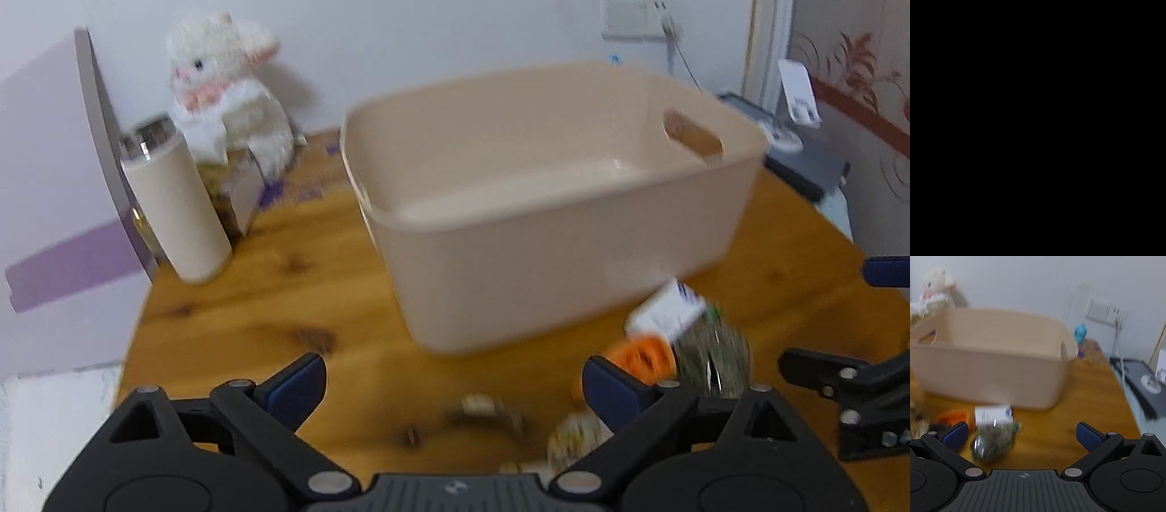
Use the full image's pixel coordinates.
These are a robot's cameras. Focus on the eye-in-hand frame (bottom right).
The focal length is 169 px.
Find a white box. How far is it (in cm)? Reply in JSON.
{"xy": [994, 413], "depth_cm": 26.3}
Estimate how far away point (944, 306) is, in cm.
50.4
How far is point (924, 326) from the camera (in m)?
0.28
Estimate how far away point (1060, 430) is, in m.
0.27
